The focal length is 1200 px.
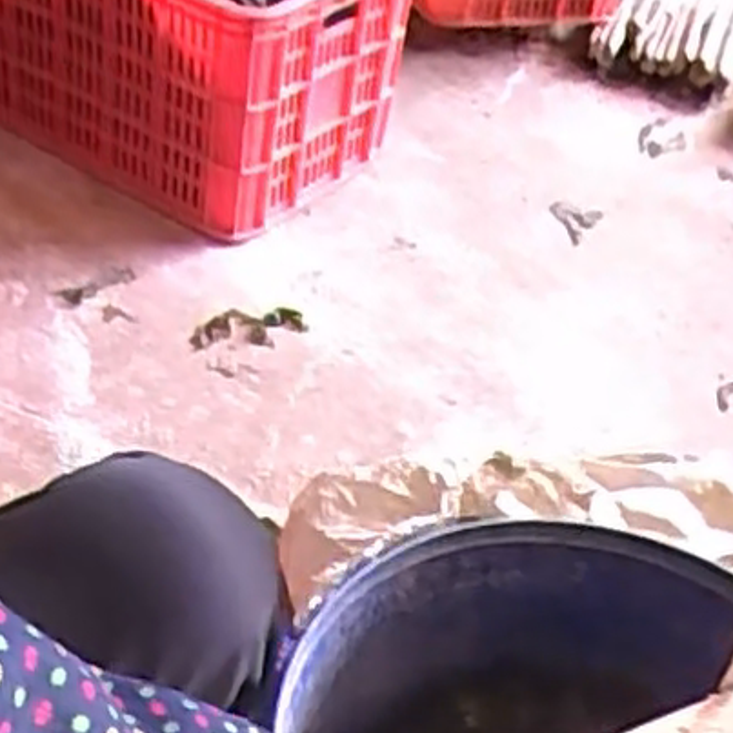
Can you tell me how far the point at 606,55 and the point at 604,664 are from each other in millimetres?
1522

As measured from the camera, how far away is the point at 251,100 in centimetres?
137.6

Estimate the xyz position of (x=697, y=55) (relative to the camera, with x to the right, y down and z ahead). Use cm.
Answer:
(52.8, -49.6, 199.6)

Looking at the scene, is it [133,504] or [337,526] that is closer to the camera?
[133,504]

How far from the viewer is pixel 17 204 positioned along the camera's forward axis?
4.864 ft

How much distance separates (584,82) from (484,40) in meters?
0.178

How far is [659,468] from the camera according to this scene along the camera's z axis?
3.777 feet

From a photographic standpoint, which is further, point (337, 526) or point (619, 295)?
point (619, 295)

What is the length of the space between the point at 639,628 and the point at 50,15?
1074mm

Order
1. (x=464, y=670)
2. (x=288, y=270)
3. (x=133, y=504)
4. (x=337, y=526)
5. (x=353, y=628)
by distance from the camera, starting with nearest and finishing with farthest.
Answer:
(x=133, y=504)
(x=353, y=628)
(x=464, y=670)
(x=337, y=526)
(x=288, y=270)

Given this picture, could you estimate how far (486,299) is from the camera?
1.459 metres

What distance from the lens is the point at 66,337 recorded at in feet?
4.225

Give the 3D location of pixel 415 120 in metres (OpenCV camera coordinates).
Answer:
(0.070, -0.358, 1.794)

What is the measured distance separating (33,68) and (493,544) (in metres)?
1.073

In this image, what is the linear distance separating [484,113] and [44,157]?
0.673m

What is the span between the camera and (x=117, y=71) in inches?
55.76

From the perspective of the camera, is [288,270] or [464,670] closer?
[464,670]

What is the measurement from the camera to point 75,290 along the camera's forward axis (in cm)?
135.0

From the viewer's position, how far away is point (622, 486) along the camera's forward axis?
109.8 centimetres

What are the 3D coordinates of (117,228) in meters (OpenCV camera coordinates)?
(-0.306, -0.170, 1.473)

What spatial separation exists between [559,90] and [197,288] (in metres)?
0.812

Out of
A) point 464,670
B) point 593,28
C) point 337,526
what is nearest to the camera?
point 464,670

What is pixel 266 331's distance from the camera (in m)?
1.343
